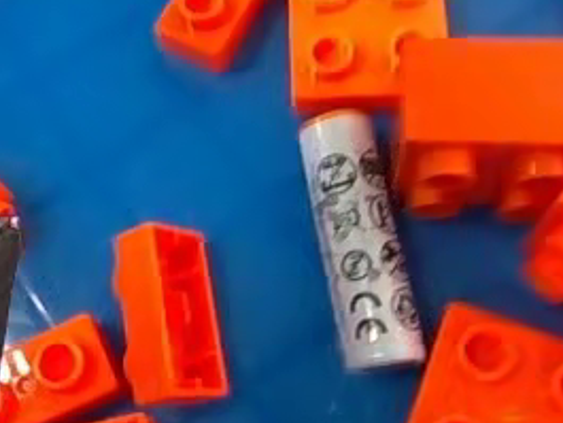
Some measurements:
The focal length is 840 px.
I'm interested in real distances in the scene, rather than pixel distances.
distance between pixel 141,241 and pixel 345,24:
6 centimetres.
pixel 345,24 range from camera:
16 centimetres.
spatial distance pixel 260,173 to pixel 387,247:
3 centimetres.
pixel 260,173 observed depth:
16 centimetres.
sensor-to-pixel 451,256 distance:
16 centimetres.
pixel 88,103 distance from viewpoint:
17 centimetres.
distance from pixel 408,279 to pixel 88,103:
7 centimetres.
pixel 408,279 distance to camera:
15 centimetres.
